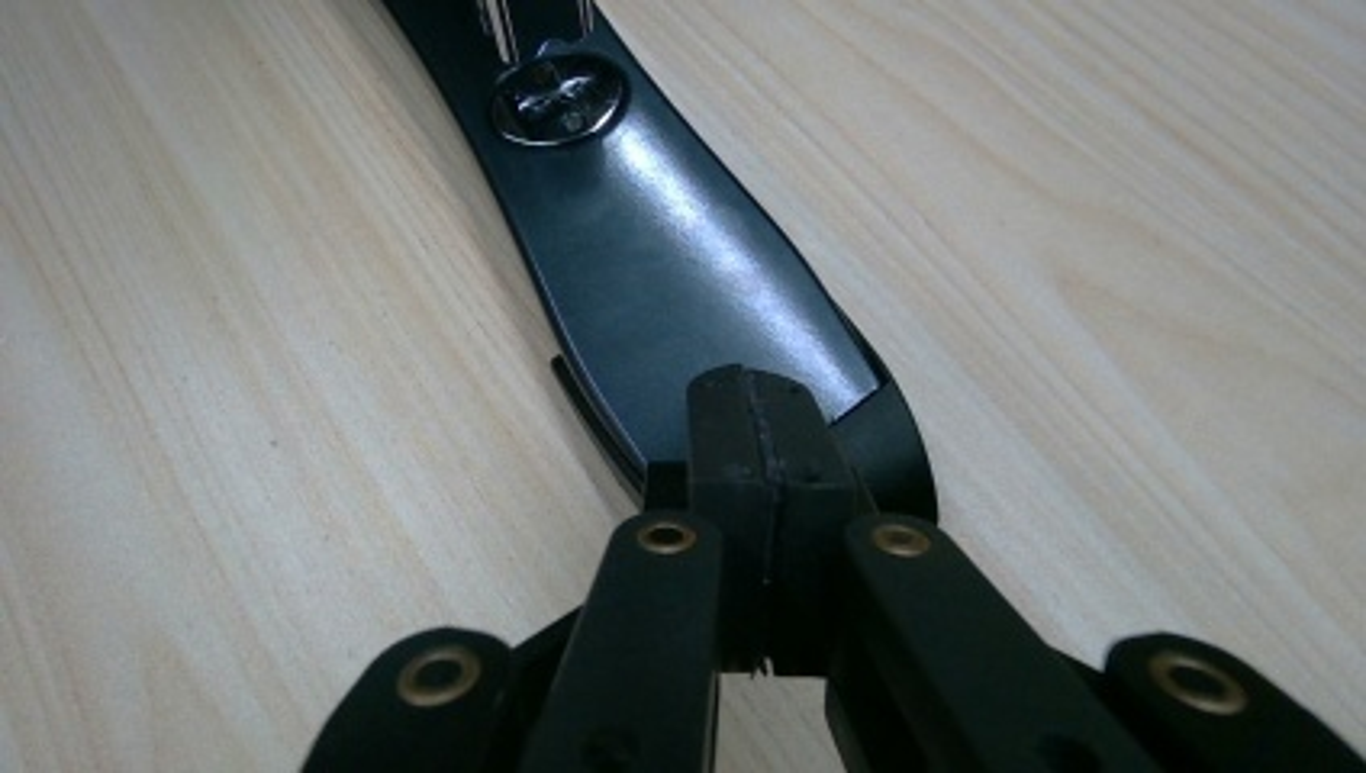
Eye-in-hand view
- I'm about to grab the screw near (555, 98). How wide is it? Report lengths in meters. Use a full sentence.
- Side to side, the width of the screw near (555, 98) is about 0.026 meters.
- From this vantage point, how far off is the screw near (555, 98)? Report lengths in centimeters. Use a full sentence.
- The estimated depth of the screw near (555, 98) from the camera is 13.9 centimeters.
